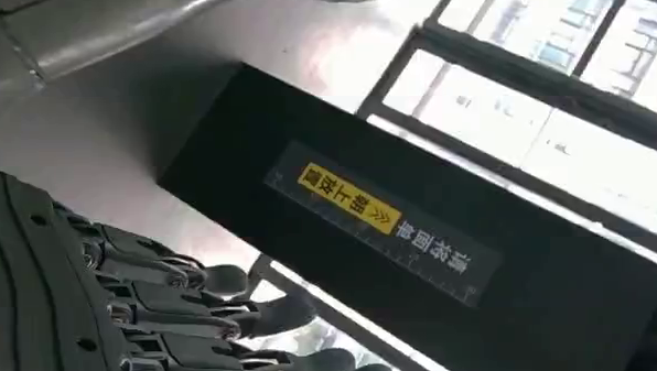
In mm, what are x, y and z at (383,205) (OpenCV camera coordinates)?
(44, 17, 397)

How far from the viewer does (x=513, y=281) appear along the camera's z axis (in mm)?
364

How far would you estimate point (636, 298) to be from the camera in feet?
1.142

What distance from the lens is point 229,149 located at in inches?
17.05

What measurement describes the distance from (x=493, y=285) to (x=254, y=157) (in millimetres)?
224

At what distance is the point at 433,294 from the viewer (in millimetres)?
369

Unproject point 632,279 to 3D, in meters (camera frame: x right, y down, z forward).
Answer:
(0.217, 0.068, 0.353)

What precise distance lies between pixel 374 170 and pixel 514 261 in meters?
0.130

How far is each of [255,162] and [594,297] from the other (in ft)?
0.939

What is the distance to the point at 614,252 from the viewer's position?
361 millimetres

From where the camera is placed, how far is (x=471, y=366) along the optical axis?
13.75 inches

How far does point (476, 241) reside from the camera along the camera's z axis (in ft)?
1.239

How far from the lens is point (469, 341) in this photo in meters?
0.355

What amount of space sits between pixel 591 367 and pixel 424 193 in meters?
0.170

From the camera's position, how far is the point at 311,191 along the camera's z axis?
410mm

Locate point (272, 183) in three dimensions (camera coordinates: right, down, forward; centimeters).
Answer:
(-5.0, -0.2, 41.7)

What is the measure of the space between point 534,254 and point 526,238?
1.4cm

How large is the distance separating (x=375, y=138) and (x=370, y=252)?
0.100m
